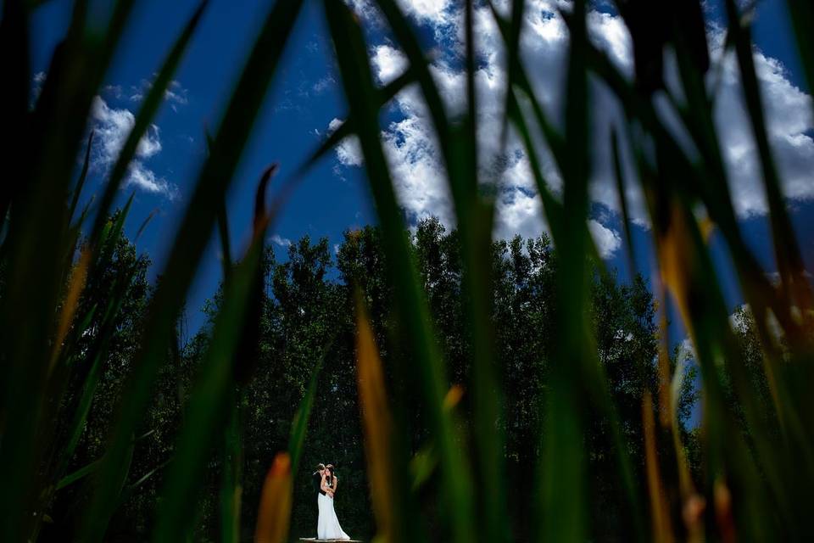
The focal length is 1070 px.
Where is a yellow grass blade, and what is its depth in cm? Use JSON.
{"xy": [71, 303], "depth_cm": 129.2}
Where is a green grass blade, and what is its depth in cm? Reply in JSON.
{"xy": [622, 201], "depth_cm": 103.2}
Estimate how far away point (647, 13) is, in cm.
94.7
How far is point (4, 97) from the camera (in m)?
0.931
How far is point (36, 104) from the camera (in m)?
0.948
